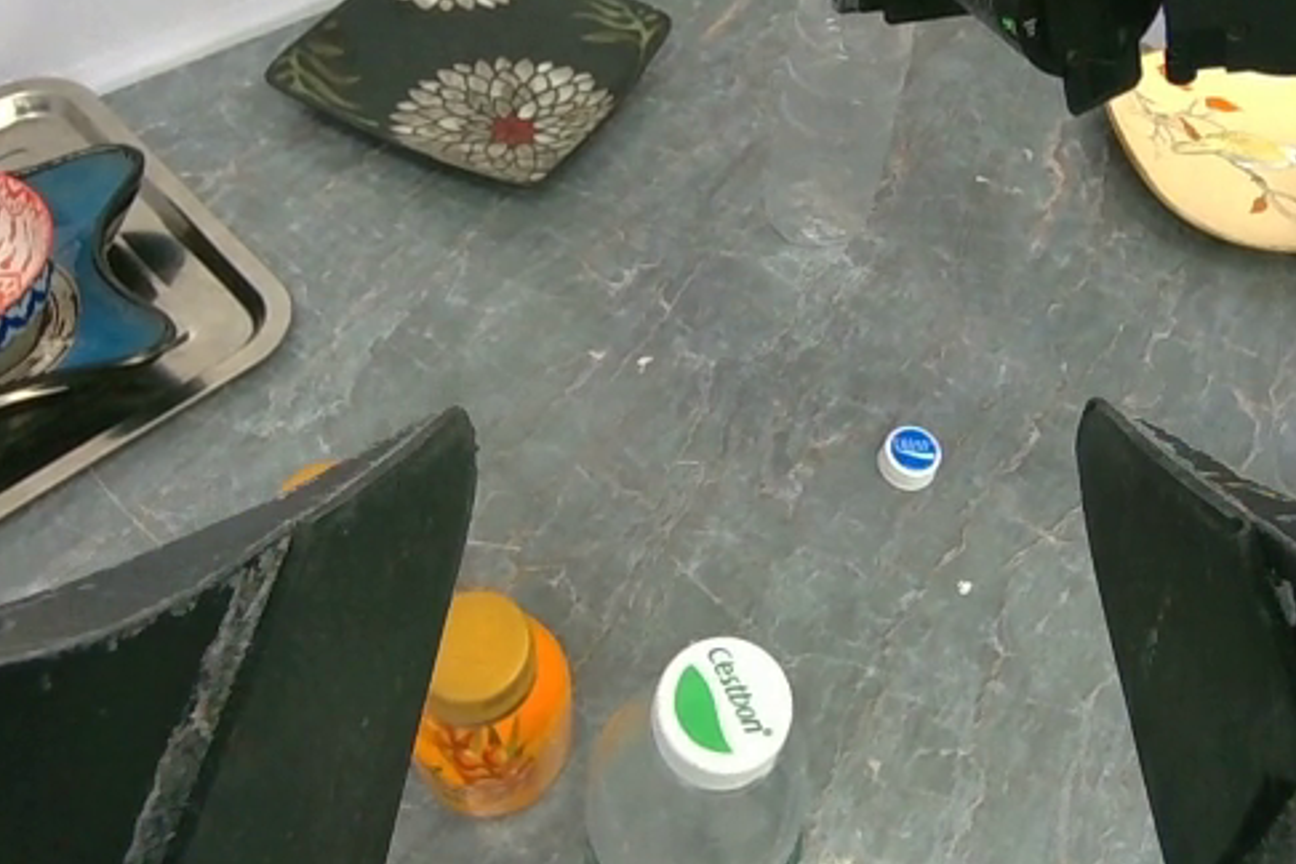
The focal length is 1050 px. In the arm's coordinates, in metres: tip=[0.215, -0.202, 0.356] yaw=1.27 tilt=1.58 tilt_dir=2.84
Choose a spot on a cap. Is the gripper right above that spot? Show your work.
Cap: at (724, 697)
Spot straight below the gripper: (711, 709)
Error right in the picture ~ 0.003 m
Error up in the picture ~ 0.003 m
Picture right, in the arm's axes = (cos(yaw), sin(yaw)) = (cos(1.27), sin(1.27)) = (0.296, 0.955)
Picture up, in the arm's axes = (-sin(yaw), cos(yaw)) = (-0.955, 0.296)
Move = error right * picture right + error up * picture up = 0.003 * (0.296, 0.955) + 0.003 * (-0.955, 0.296) = (-0.002, 0.004) m
New position = tip + move = (0.215, -0.202) + (-0.002, 0.004) = (0.213, -0.198) m
Length of the move = sqrt((-0.002)**2 + 0.004**2) = 0.004 m
Lined up (within 0.02 m)? 0.004 < 0.02, so yes
